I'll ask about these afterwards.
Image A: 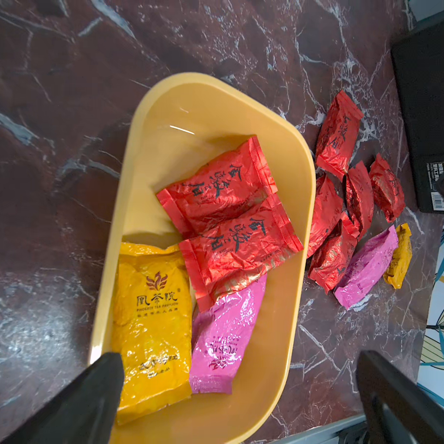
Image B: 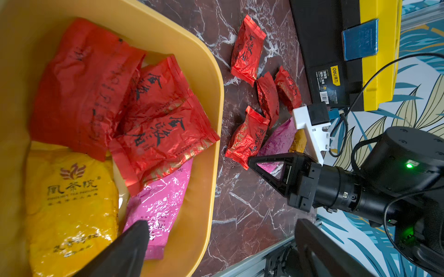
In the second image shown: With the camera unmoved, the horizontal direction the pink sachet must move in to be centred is right.
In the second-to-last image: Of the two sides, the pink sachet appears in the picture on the right.
